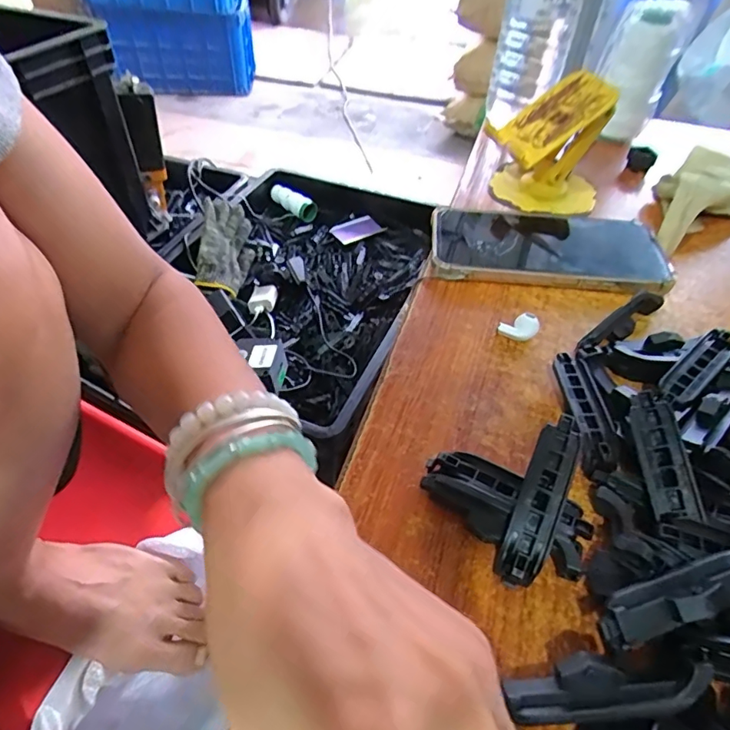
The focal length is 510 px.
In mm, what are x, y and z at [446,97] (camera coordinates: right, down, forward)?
(320, -1043, 2004)

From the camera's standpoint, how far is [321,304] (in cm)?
84.9

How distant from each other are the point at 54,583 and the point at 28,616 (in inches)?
0.97

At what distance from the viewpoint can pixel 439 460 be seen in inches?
9.55

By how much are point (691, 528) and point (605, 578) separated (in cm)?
4.1

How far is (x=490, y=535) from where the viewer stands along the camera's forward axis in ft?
0.741

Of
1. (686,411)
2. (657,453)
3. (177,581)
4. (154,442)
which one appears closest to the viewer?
(657,453)

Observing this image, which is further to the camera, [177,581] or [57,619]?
[177,581]

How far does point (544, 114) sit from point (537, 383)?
0.252m

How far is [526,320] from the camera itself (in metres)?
0.318

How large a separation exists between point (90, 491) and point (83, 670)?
187mm

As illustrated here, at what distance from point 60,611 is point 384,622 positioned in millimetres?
329

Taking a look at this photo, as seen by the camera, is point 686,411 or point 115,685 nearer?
point 686,411

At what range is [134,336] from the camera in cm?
25.7

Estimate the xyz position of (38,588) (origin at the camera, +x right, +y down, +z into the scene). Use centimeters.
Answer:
(-22.8, 15.6, 35.0)

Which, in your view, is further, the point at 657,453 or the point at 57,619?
the point at 57,619

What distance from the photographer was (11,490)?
0.731ft

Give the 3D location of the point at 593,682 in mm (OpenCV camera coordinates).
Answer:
(80, 111, 176)

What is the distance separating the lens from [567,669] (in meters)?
0.180

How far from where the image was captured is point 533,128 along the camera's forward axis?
42.3 cm

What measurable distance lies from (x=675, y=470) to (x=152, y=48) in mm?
2459

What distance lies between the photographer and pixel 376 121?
1967mm

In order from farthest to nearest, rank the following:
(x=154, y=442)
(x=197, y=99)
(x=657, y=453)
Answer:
1. (x=197, y=99)
2. (x=154, y=442)
3. (x=657, y=453)
